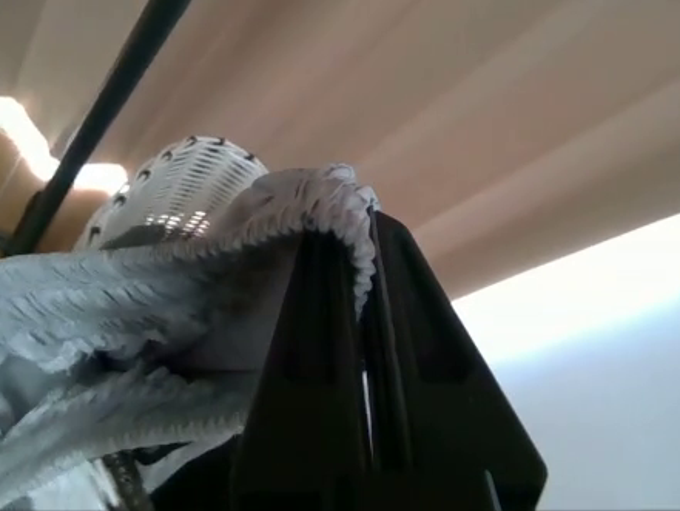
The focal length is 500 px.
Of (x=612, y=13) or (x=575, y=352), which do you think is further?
(x=575, y=352)

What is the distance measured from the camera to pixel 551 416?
0.832 metres

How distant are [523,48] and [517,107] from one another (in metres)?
0.099

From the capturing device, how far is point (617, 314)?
0.821 m

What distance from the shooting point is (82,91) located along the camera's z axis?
0.737 metres

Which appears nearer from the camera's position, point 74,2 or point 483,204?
point 74,2

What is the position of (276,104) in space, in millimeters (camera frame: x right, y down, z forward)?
(-93, -221, 728)

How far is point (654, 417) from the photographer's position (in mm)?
748

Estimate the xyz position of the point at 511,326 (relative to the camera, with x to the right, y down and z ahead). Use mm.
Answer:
(318, 133, 947)

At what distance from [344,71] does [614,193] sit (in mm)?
453

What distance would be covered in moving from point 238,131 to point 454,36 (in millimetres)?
351

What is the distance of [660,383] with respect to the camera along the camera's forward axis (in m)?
0.756

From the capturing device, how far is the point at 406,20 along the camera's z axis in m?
0.605

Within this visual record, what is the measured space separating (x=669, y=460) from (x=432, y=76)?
0.627 meters

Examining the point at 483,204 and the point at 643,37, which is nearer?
the point at 643,37

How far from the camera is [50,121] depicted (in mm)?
783

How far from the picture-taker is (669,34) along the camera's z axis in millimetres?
599

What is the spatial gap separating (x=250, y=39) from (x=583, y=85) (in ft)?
1.452

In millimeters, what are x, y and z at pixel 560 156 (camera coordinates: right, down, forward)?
(329, -147, 759)

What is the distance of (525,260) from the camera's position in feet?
3.071

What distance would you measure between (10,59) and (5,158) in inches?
5.79
